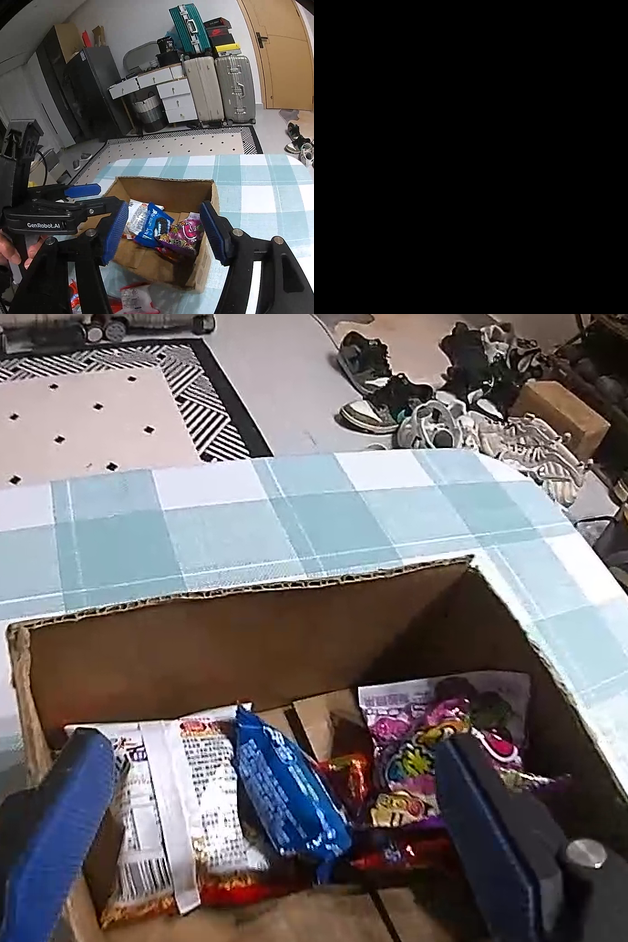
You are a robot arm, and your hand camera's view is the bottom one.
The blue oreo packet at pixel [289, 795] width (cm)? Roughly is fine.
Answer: 3
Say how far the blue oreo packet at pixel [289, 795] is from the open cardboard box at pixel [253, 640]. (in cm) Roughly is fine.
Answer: 7
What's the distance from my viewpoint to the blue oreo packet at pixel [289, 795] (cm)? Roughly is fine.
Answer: 20
